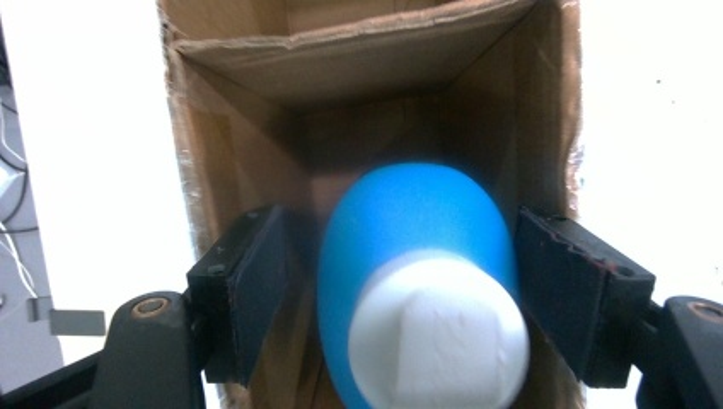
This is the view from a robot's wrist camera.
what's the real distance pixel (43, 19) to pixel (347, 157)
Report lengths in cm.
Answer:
24.3 cm
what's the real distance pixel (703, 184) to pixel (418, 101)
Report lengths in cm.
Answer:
22.0 cm
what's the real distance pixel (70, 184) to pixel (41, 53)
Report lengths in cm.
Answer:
9.7 cm
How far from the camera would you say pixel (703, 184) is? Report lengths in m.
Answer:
0.270 m
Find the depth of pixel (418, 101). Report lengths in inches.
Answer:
9.9 in
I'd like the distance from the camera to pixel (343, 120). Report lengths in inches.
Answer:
10.2 in
